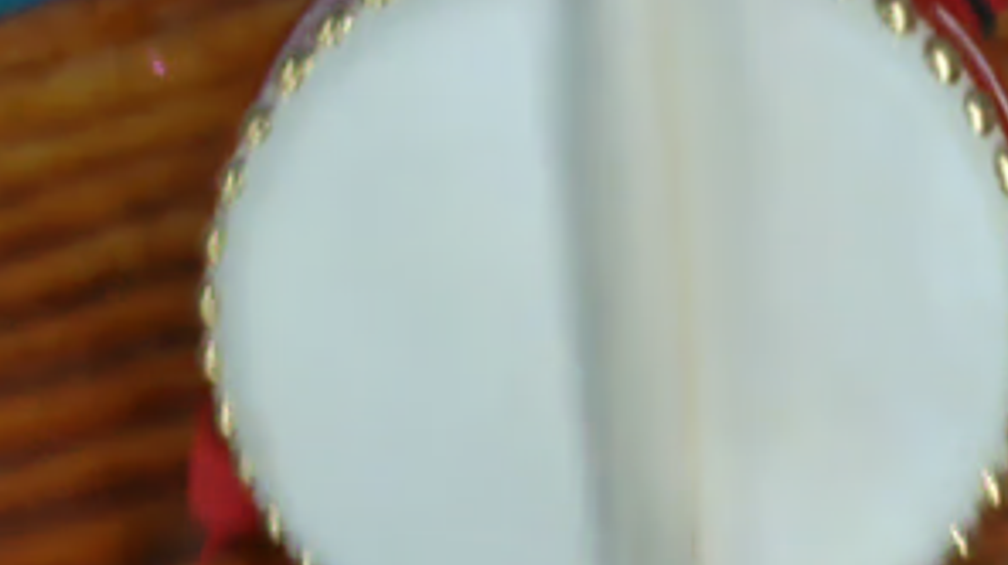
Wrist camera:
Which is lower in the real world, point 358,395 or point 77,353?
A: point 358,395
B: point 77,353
B
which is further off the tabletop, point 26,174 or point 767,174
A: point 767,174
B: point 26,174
A
